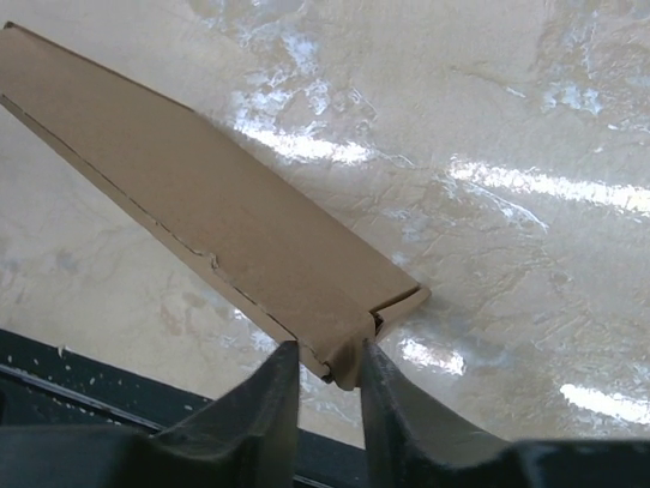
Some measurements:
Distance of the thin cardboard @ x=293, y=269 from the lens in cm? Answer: 16.9 cm
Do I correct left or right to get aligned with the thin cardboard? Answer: left
